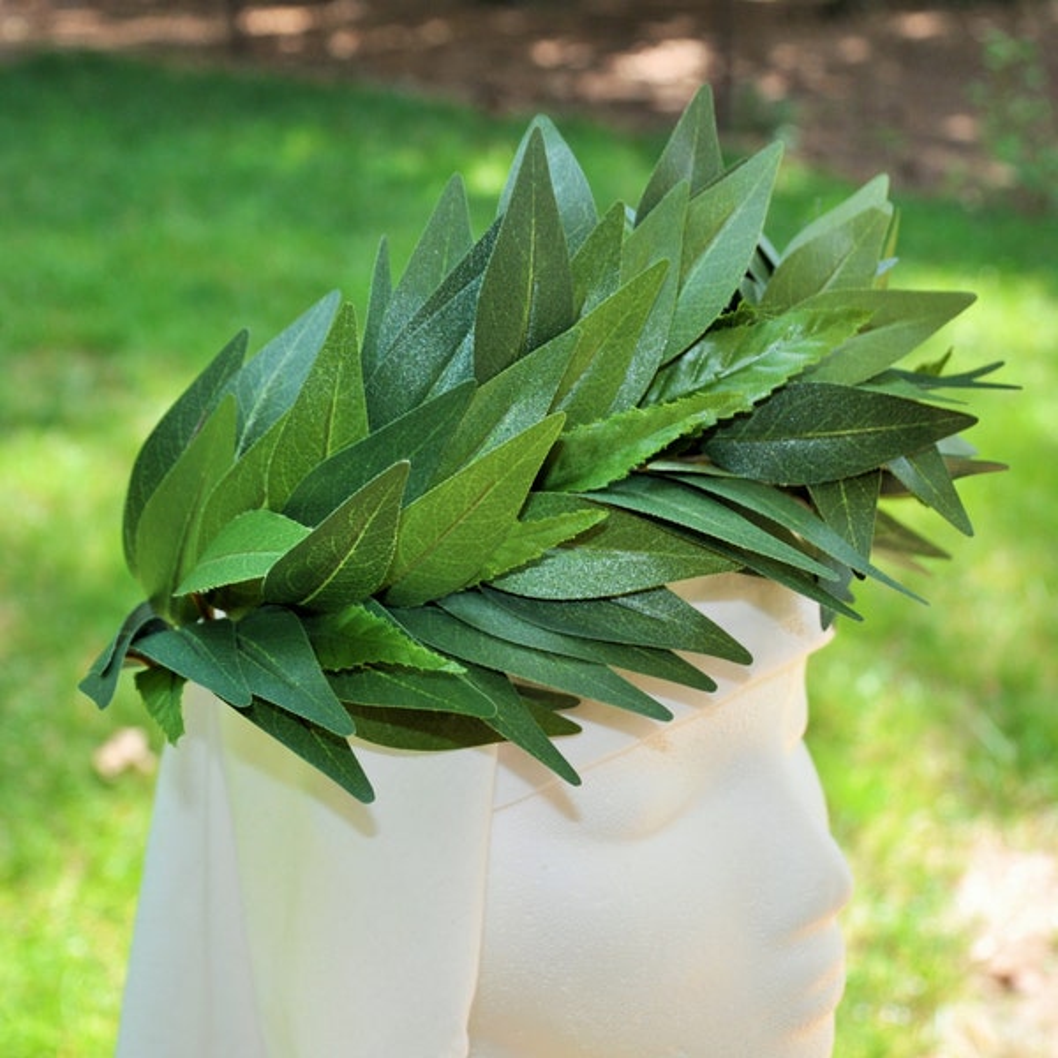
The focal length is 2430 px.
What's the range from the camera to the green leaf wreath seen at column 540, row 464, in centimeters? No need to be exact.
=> Around 60 centimeters.
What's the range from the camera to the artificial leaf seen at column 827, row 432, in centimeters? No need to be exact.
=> Around 65 centimeters.
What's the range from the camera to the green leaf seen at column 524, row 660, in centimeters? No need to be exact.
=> Around 62 centimeters.
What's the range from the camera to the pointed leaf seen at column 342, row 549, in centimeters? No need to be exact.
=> Around 60 centimeters.
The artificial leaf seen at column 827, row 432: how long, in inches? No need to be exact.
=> Around 3 inches.
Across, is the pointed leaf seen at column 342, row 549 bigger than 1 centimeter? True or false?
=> True.
